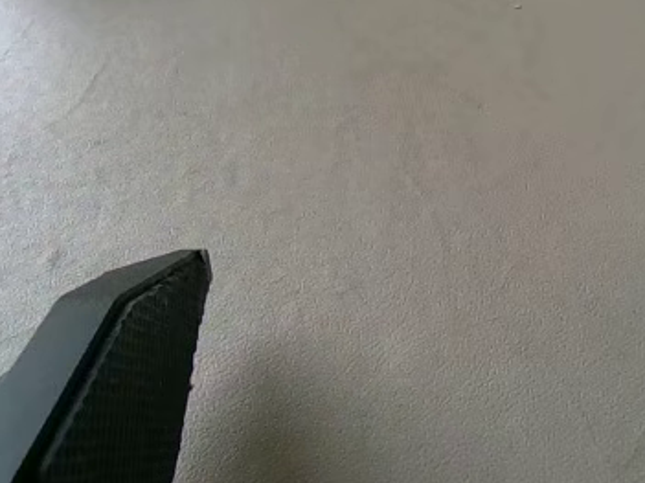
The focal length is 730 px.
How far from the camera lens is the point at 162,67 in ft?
0.581

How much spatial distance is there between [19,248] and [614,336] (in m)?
0.107

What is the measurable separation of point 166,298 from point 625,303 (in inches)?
2.95

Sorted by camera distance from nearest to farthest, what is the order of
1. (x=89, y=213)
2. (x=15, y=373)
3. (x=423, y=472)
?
(x=15, y=373)
(x=423, y=472)
(x=89, y=213)

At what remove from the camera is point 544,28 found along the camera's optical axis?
17.3 centimetres

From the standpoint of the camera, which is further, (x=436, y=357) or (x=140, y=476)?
(x=436, y=357)

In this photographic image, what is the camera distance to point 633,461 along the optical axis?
101 mm

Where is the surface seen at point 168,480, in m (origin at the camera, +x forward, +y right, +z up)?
(0.084, -0.017, -0.027)

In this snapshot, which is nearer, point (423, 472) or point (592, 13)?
point (423, 472)

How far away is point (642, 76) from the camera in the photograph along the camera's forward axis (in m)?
0.157

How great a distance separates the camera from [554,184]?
0.137 meters

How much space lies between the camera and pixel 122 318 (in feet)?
0.251

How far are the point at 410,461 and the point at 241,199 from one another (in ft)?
0.205

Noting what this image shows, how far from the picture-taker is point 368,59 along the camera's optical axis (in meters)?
0.171

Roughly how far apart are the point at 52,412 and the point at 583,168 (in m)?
0.110

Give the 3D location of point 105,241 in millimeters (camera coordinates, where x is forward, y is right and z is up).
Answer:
(139, -40, 0)

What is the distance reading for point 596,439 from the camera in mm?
103

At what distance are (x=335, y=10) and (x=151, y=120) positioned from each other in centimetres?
5.8

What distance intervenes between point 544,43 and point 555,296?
7.7 centimetres

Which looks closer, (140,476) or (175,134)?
(140,476)

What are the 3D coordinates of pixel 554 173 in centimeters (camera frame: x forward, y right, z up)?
(13.9, 4.6, 1.4)

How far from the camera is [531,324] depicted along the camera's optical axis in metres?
0.117

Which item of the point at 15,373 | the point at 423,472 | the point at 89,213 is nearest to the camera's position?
the point at 15,373
